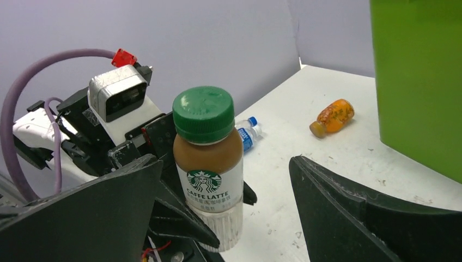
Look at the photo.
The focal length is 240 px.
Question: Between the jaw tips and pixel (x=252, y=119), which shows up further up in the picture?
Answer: In the picture, pixel (x=252, y=119) appears further up.

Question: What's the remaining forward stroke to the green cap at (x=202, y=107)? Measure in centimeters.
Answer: Something like 2.3 centimeters.

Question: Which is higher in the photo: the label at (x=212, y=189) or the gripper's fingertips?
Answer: In the photo, the gripper's fingertips appear higher than the label at (x=212, y=189).

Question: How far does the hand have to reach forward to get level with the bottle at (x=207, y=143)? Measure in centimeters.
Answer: Looks like 0.9 centimeters.

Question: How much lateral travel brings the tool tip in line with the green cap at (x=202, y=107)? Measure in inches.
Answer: I'd say 0.5 inches left.

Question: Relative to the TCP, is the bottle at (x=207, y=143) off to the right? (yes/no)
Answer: no

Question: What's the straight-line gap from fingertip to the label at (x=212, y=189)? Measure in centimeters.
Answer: Estimated at 3.6 centimeters.

